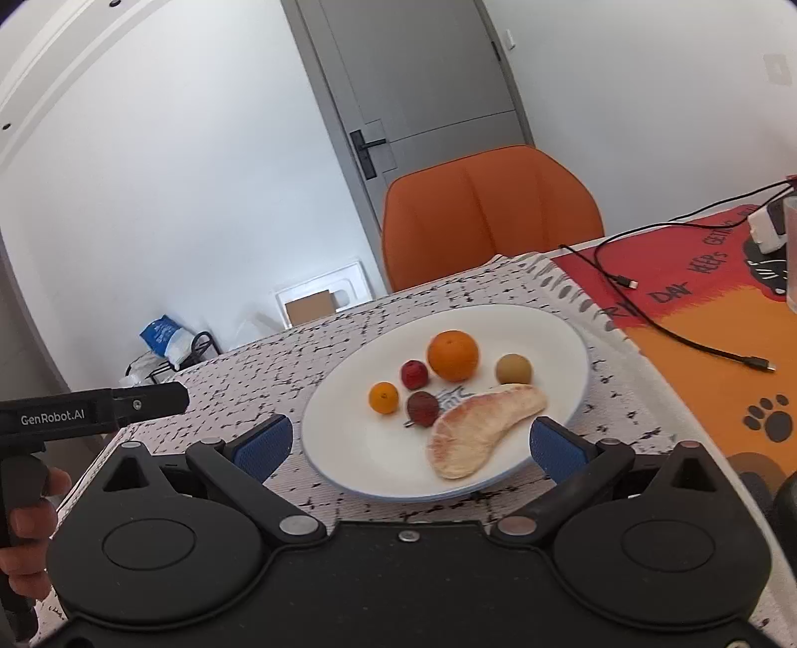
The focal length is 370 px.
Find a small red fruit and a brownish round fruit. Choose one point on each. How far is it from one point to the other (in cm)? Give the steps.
Small red fruit: pixel (413, 372), depth ~ 29.3 cm
Brownish round fruit: pixel (422, 405), depth ~ 25.1 cm
Gap across the image ~ 1.9 cm
Depth gap = 29.3 - 25.1 = 4.2 cm
Distance = sqrt(gap across the image**2 + depth gap**2) = sqrt(1.9**2 + 4.2**2) = 4.6 cm
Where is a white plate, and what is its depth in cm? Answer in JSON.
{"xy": [363, 451], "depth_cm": 24.9}
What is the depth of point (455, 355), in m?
0.272
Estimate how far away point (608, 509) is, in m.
0.056
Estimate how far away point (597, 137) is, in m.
0.944
